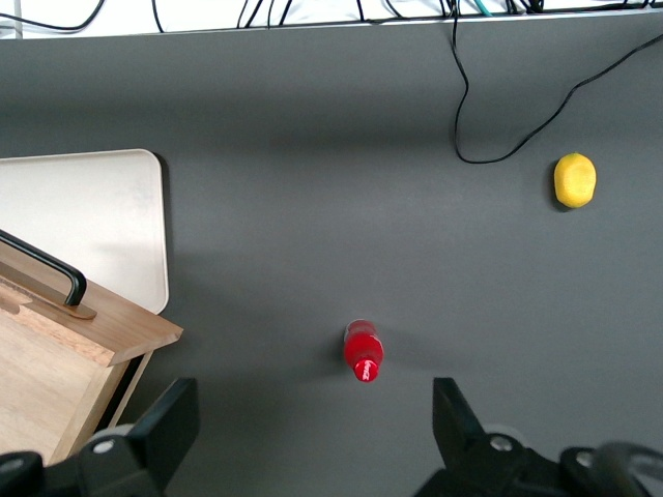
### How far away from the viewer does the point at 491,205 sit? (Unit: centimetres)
I'd estimate 62.8 centimetres.

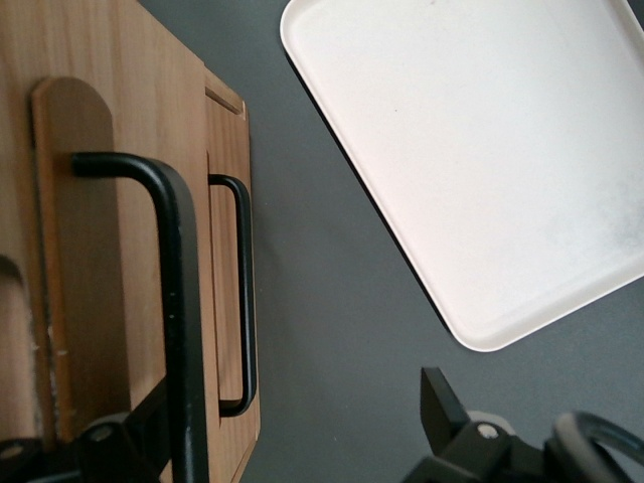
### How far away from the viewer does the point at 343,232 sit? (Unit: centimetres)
I'd estimate 38.0 centimetres.

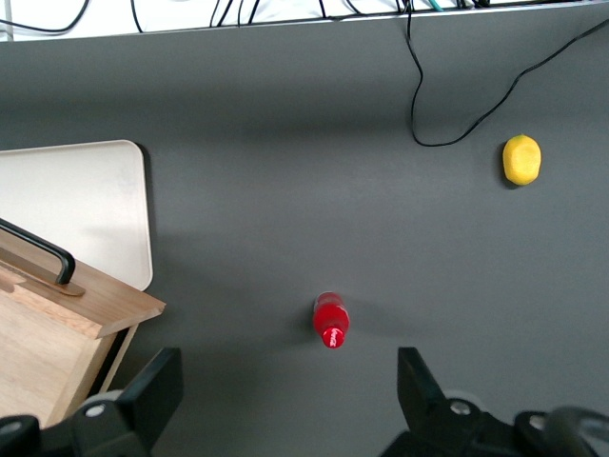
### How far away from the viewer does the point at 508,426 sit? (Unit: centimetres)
I'd estimate 9.5 centimetres.

